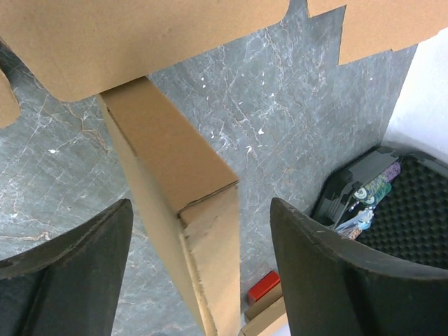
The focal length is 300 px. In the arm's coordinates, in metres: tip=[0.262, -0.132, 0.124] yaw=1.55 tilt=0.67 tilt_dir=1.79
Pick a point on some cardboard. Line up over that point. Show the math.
Cardboard: pixel (183, 182)
Going straight down, the gripper lands at: (199, 206)
Error right in the picture ≈ -0.012 m
Error up in the picture ≈ 0.026 m
Picture right, in the arm's axes = (cos(yaw), sin(yaw)) = (cos(1.55), sin(1.55)) = (0.021, 1.000)
Picture up, in the arm's axes = (-sin(yaw), cos(yaw)) = (-1.000, 0.021)
Move = error right * picture right + error up * picture up = -0.012 * (0.021, 1.000) + 0.026 * (-1.000, 0.021) = (-0.026, -0.011) m
Goal = tip + move = (0.262, -0.132) + (-0.026, -0.011) = (0.236, -0.143) m
Distance to move = sqrt((-0.026)^2 + (-0.011)^2) = 0.028 m
Already lined up (within 0.02 m)? 0.028 >= 0.02, so no
